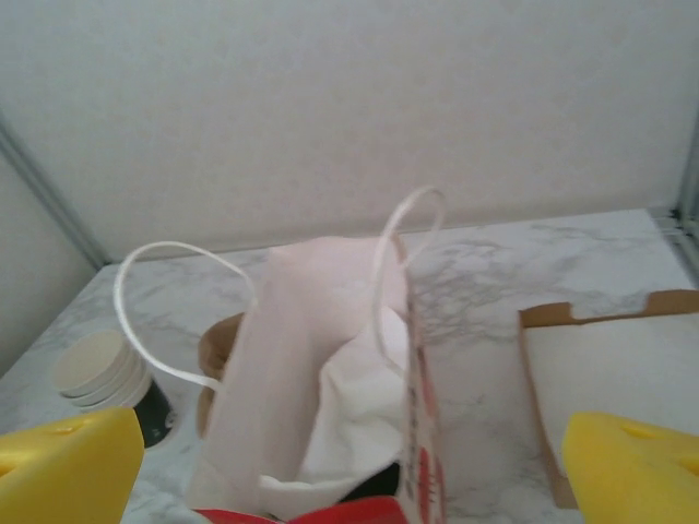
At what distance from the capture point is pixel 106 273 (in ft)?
3.19

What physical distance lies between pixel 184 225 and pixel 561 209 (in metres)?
0.74

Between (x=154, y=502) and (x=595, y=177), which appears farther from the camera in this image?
(x=595, y=177)

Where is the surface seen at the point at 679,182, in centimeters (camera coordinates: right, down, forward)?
(51.3, -12.9, 66.1)

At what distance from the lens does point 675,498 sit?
0.06 m

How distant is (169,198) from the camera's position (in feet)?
2.88

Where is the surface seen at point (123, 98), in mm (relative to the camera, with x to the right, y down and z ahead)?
(-394, -292, 746)

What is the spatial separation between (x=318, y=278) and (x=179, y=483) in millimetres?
334

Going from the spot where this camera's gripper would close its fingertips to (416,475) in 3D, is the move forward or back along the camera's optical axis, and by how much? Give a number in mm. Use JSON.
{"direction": "forward", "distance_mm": 127}

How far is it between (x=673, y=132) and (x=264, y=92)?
0.61 meters

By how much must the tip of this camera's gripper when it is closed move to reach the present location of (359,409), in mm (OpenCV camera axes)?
(8, 81, 255)

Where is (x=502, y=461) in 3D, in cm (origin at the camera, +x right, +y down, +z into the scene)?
(15.9, 20.2, 44.1)

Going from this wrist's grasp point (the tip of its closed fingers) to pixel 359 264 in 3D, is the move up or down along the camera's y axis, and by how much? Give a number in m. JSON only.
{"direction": "up", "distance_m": 0.037}

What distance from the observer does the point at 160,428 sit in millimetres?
550

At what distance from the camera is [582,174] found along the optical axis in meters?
0.68

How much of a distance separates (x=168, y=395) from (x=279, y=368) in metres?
0.37

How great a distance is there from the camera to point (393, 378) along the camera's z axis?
1.154 feet

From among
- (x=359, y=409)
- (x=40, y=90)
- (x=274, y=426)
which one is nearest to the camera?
(x=274, y=426)

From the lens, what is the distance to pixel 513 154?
0.68 meters

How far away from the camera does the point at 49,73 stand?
74.5 centimetres

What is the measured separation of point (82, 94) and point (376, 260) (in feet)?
2.31

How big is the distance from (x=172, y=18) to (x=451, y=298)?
1.941ft

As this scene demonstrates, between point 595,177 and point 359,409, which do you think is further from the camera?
point 595,177

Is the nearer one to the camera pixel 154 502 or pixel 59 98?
pixel 154 502

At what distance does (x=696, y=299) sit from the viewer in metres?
0.48

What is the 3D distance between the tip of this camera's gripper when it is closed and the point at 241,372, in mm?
210

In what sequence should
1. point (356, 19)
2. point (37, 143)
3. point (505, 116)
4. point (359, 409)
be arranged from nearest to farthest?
point (359, 409), point (356, 19), point (505, 116), point (37, 143)
